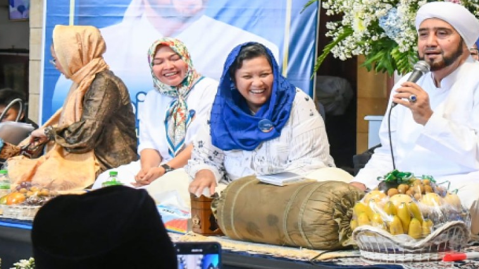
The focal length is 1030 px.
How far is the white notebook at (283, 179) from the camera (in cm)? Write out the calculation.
Endpoints: (259, 181), (301, 175)
Physical size ≈ 19.2 cm
Size in pixels = √((301 − 259)² + (181 − 175)²) = 42 px
Depth = focal length × physical size ÷ size in pixels = 1030 × 19.2 ÷ 42 = 470.9 cm
